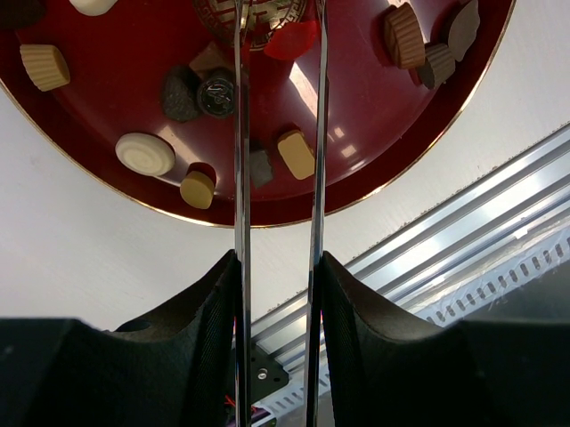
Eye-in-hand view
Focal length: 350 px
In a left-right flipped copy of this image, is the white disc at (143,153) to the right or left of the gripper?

right

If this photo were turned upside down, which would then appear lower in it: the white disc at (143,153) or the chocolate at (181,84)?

the chocolate

